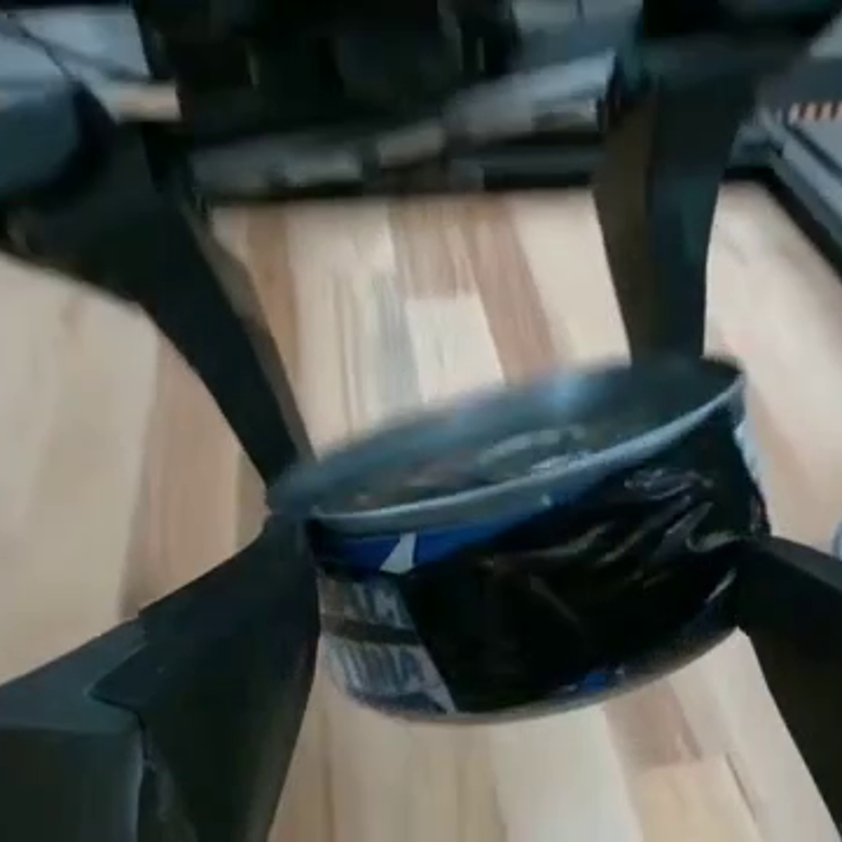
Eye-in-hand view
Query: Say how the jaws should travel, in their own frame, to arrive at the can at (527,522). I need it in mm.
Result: Approximately 3 mm left, 10 mm up and 9 mm back.
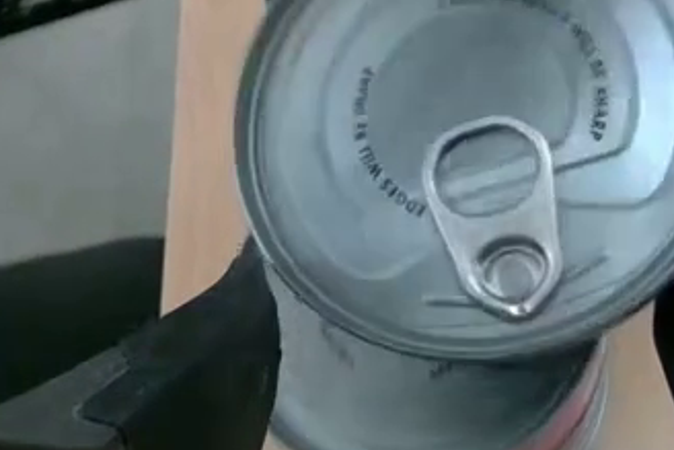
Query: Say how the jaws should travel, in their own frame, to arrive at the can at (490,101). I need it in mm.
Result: Approximately 2 mm right, 30 mm up and 4 mm forward.
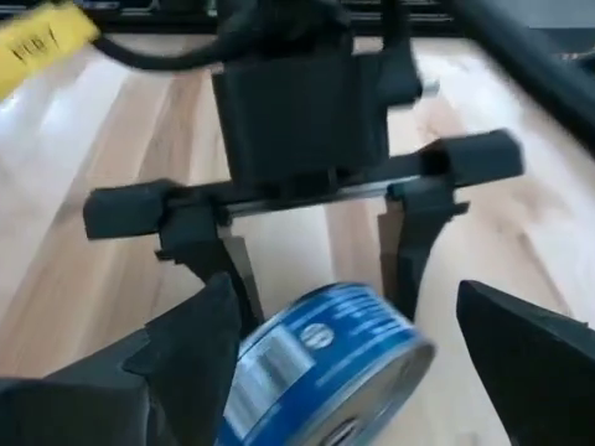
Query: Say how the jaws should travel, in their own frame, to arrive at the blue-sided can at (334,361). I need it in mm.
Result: Approximately 6 mm left, 16 mm down and 8 mm back.
